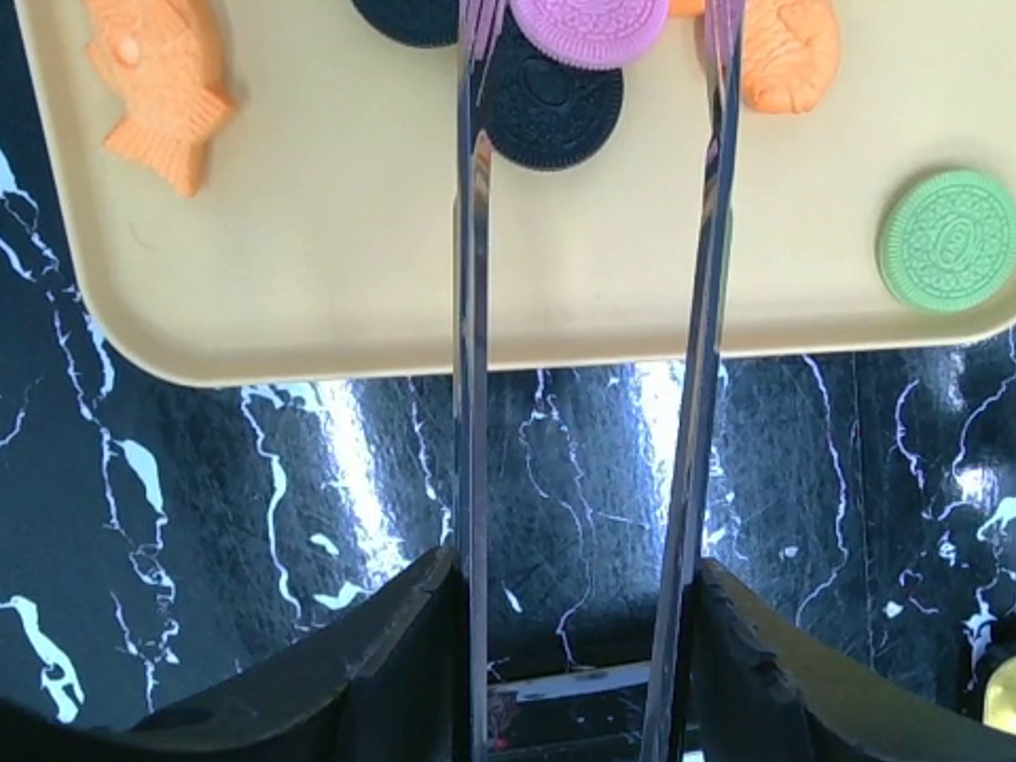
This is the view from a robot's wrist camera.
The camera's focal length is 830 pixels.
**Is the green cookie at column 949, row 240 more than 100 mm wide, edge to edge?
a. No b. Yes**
a.

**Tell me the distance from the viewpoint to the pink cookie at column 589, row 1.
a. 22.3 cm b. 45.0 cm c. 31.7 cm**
a.

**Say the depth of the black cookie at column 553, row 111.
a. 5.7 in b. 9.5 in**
b.

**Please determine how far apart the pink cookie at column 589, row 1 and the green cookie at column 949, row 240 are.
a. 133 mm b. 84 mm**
a.

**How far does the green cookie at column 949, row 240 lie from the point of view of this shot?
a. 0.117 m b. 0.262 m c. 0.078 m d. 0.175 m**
b.

